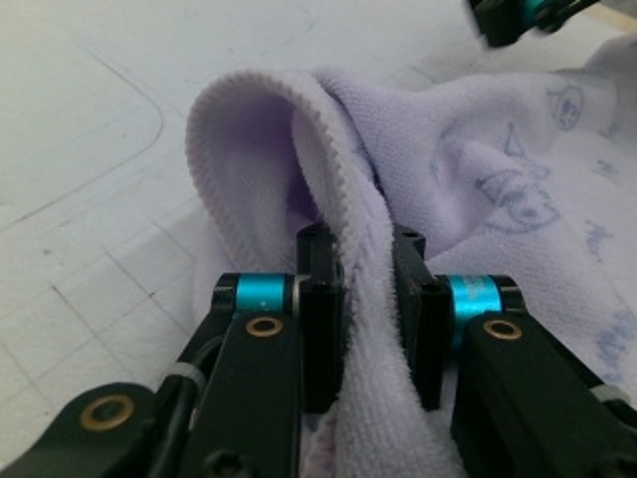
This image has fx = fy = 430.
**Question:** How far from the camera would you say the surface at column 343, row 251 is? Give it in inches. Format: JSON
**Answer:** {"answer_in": 3.7}

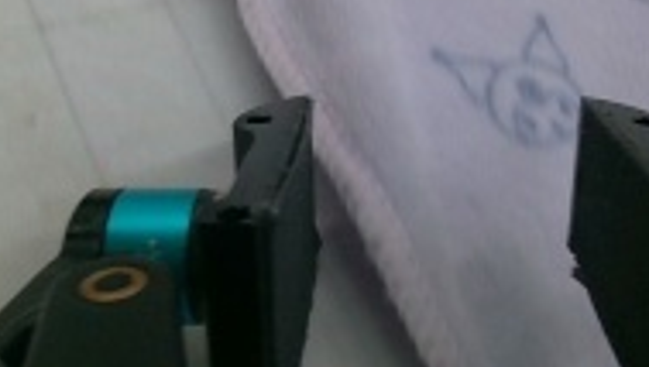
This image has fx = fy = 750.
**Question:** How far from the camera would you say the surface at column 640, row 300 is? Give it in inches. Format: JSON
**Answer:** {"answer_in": 3.1}

